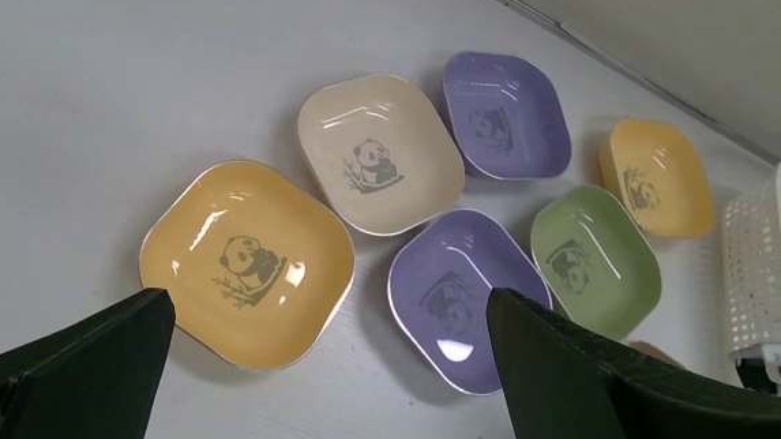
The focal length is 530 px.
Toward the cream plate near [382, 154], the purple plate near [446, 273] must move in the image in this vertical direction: up.
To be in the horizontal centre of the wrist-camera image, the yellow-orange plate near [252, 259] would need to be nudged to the right.
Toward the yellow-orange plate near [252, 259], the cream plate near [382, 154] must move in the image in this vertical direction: down.
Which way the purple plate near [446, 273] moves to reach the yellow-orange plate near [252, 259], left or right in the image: left.
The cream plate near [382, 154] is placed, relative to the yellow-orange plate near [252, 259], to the right in this shot.
